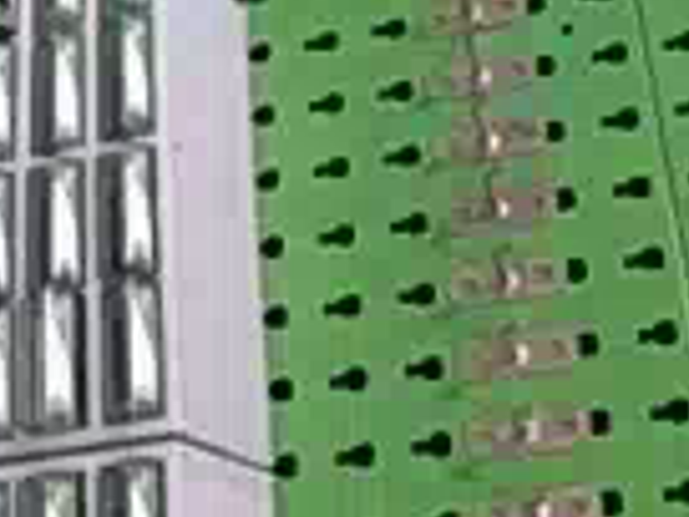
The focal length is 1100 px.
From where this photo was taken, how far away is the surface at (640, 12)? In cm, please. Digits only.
74.1

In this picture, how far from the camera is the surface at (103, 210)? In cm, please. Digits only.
61.7

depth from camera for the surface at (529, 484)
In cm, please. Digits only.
66.1

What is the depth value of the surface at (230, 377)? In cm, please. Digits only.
66.1

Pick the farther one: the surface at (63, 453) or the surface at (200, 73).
surface at (200, 73)

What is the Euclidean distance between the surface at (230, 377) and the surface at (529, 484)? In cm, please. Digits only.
19.2

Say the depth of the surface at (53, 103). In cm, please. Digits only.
65.0

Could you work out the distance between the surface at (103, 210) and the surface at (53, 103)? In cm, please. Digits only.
7.8

